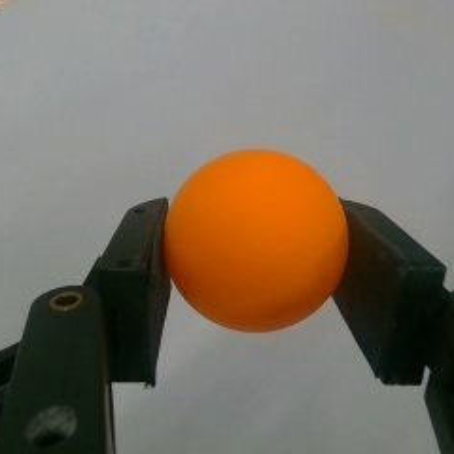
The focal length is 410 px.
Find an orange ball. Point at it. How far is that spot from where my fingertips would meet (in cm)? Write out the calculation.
Where the fingertips would meet: at (244, 234), depth ~ 11.2 cm
Orange ball: at (256, 224), depth ~ 8.2 cm
Forward = object depth - fingertip depth = 8.2 - 11.2 = -3.0 cm
Right of the fingertips ~ 0.0 cm
Down from the fingertips ~ -0.3 cm
Straight-line distance = sqrt(forward**2 + right**2 + down**2) = sqrt((-3.0)**2 + 0.0**2 + (-0.3)**2) = 3.0 cm
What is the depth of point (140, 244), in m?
0.083
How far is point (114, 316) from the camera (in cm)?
7.6
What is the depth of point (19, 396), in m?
0.051
